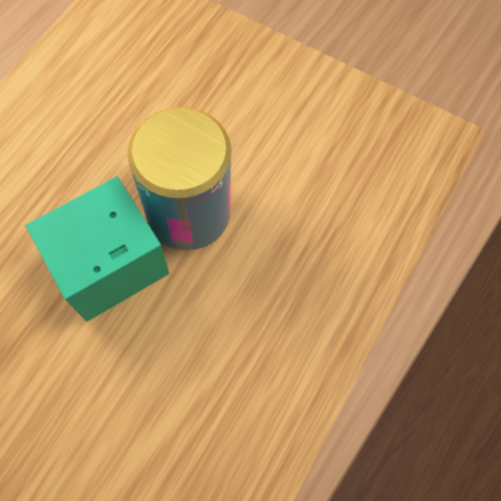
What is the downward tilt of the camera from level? 69°
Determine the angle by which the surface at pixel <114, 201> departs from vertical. 90°
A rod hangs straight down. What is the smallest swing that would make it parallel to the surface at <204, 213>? 0°
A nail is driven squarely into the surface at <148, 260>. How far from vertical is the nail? 90°
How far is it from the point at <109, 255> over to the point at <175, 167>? 8 cm
